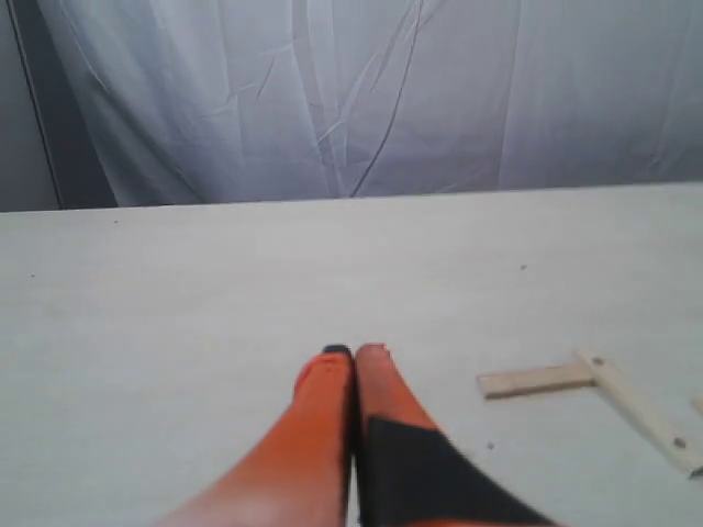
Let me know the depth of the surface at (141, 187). Roughly 38.0 in.
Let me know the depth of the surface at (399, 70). Roughly 29.9 in.
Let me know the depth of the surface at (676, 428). Roughly 14.6 in.
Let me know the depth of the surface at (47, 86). Roughly 33.3 in.
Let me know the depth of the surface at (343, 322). Roughly 18.5 in.
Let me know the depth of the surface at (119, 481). Roughly 12.9 in.
